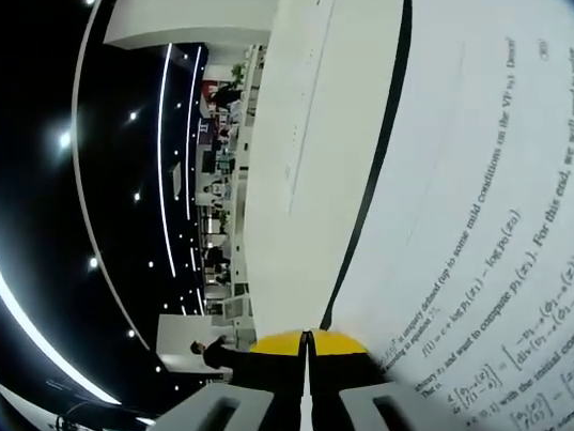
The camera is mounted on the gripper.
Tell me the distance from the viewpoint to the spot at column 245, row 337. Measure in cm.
337.5 cm

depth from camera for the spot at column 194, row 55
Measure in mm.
4846 mm

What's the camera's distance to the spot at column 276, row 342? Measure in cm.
8.5 cm

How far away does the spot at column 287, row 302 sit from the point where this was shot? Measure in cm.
23.5 cm

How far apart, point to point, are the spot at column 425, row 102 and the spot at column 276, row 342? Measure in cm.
10.6 cm

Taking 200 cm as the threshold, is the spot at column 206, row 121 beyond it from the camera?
Yes

